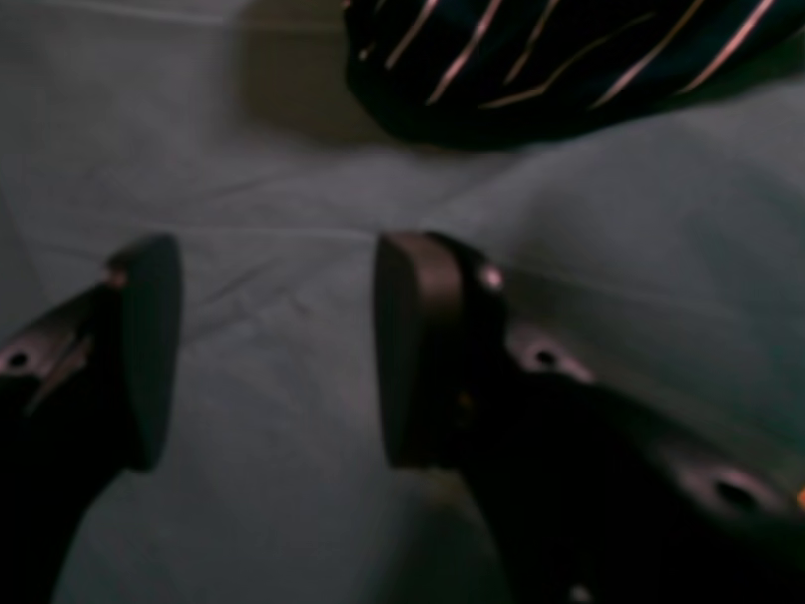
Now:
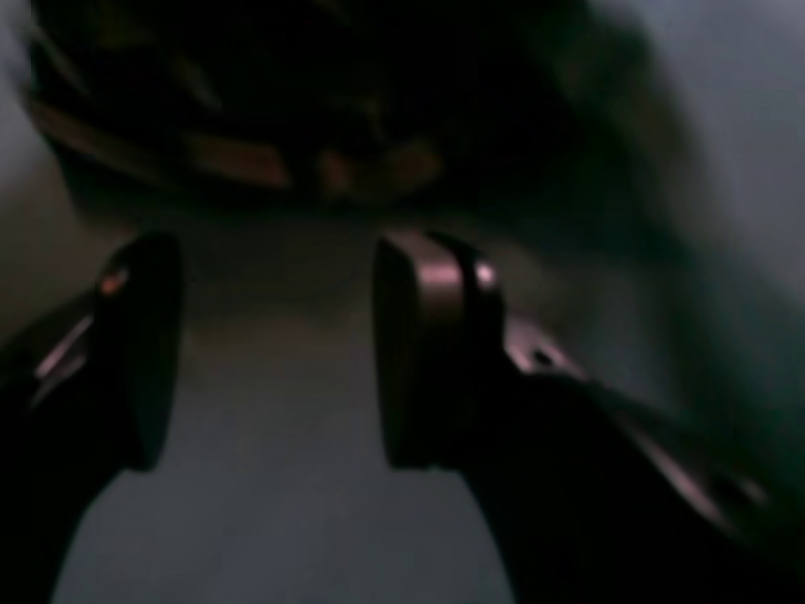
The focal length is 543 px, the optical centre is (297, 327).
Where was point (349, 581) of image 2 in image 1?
[560, 234]
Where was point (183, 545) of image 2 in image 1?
[455, 188]
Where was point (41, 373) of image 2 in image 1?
on the gripper
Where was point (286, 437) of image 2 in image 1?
[535, 152]
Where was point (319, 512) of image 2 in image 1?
[548, 196]
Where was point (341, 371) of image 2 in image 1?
[582, 126]
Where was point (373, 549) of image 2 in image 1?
[580, 223]
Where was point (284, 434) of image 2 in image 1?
[534, 150]
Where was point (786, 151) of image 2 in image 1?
out of view
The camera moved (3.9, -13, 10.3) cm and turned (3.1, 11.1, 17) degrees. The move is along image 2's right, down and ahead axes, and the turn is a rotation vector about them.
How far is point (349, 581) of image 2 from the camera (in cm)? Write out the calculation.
Same point in image 1: (560, 234)
Lens distortion: small
Without the rotation = (560, 234) rotated by (-3.1, -11.1, -17) degrees = (409, 216)
Parallax in y = 216 - 581 = -365 px
Pixels from centre = 216 - 327 = -111 px
Depth = (focal length * move down - pixels from centre * move ahead) / parallax = (543 * (-13) - (-111) * 10.3) / (-365) = (-7059 - (-1143.3)) / (-365) = -5915.7 / (-365) = 16.2 cm
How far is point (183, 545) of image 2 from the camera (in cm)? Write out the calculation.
Same point in image 1: (455, 188)
Lens distortion: small
Without the rotation = (455, 188) rotated by (-3.1, -11.1, -17) degrees = (305, 199)
Parallax in y = 199 - 545 = -346 px
Pixels from centre = 199 - 327 = -128 px
Depth = (focal length * move down - pixels from centre * move ahead) / parallax = (543 * (-13) - (-128) * 10.3) / (-346) = (-7059 - (-1318.4)) / (-346) = -5740.6 / (-346) = 16.6 cm
